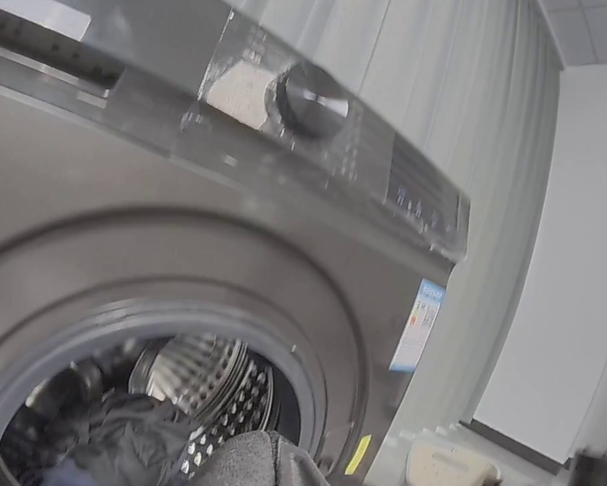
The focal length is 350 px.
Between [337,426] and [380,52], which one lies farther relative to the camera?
[380,52]

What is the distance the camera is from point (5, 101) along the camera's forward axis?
14.1 centimetres

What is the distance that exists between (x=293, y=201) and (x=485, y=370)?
7.925 ft

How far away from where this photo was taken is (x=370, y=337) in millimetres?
356

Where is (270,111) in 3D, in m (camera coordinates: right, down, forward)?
(-0.022, -0.091, 0.234)

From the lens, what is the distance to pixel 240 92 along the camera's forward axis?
0.219 metres

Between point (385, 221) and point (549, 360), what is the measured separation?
2379mm

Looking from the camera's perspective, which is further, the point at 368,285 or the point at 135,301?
the point at 368,285

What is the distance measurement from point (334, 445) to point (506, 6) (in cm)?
237.1

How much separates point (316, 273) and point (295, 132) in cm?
11.8

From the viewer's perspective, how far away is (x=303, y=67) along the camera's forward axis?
0.799ft

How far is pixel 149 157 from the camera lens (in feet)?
0.642

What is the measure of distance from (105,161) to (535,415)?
2.645 m

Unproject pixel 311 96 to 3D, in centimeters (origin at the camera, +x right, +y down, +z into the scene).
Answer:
(0.7, -10.5, 24.4)

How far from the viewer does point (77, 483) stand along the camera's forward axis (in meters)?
0.297

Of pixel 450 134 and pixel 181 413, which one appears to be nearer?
pixel 181 413

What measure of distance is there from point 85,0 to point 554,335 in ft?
8.736

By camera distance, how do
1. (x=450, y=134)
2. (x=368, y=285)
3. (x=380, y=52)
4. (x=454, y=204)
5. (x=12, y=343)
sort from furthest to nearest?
(x=450, y=134) > (x=380, y=52) > (x=454, y=204) > (x=368, y=285) > (x=12, y=343)

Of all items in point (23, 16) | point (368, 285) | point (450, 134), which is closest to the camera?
point (23, 16)

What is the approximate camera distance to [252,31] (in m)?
0.227

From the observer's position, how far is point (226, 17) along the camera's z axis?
21.3 cm

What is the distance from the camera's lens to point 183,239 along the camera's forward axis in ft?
0.742

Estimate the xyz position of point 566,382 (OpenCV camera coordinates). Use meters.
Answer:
(1.696, 0.849, 1.866)
